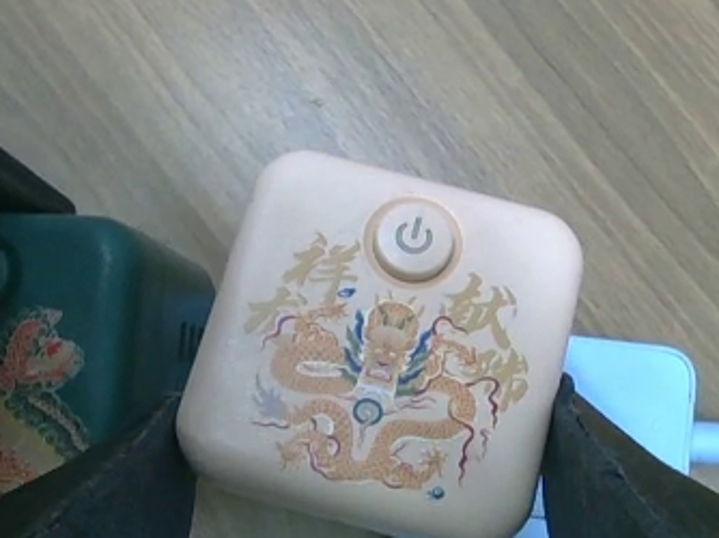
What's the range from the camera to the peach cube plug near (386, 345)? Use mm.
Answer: ~131mm
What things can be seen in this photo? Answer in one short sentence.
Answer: There is a pale peach block with a power button and a golden dragon design, a dark green block with a colourful design, a light blue object, and dark gripper fingers.
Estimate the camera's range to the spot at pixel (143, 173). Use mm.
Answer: ~251mm
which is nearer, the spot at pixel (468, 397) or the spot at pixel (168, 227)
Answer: the spot at pixel (468, 397)
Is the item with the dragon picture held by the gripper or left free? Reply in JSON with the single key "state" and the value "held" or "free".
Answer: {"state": "held"}
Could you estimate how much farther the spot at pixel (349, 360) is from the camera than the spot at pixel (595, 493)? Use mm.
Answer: ~25mm
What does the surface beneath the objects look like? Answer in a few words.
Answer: Greyish-brown wood grain
